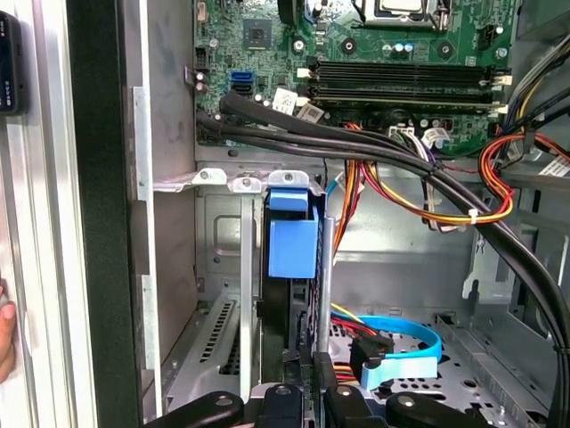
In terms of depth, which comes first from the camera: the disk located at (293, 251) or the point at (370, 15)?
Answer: Should be the disk located at (293, 251).
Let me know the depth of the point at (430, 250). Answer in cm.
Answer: Looks like 31.6 cm.
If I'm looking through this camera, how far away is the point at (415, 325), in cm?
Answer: Maybe 20.1 cm.
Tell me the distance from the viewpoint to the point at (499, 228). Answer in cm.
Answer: It's roughly 21.0 cm from the lens.
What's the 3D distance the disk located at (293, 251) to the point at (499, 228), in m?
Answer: Just about 0.137 m.
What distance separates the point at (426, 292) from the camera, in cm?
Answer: Somewhere near 32.3 cm.
